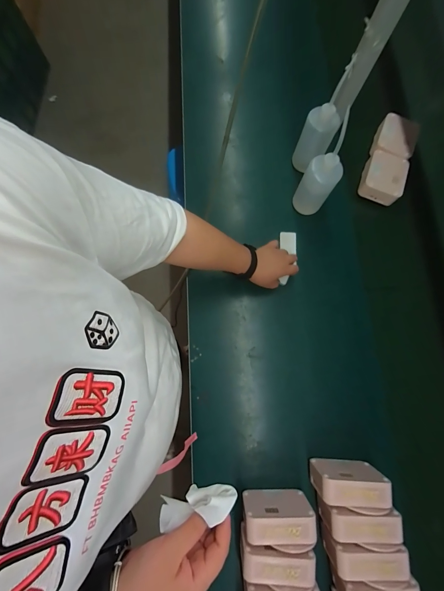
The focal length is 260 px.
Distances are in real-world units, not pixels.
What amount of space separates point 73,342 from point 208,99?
1.130 metres

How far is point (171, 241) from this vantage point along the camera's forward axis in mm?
365

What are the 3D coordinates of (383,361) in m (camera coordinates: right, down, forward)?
(0.396, 0.160, 0.648)

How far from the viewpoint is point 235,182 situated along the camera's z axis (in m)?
0.720

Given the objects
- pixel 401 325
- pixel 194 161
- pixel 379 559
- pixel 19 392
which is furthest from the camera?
pixel 194 161

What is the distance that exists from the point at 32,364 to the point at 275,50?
1.175 m

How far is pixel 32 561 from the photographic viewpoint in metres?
0.183

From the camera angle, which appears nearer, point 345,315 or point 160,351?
point 160,351

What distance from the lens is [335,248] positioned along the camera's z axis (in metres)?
0.692

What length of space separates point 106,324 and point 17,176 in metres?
0.119

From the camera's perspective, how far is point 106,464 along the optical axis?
0.224m

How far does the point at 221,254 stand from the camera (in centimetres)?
48.8

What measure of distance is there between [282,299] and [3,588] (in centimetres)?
66.5

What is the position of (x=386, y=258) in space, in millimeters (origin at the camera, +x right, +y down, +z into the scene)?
(413, -94, 666)

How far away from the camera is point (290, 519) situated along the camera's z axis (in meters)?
0.471

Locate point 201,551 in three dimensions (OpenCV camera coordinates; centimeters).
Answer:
(-2.4, 29.6, 30.6)

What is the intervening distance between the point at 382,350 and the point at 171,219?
606mm

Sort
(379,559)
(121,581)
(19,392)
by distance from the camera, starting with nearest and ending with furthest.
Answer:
1. (19,392)
2. (121,581)
3. (379,559)

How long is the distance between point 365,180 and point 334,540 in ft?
2.571

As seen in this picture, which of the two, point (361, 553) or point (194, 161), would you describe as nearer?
point (361, 553)

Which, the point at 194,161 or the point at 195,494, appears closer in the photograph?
the point at 195,494

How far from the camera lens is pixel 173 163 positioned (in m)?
1.034

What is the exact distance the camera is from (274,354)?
71.8 cm
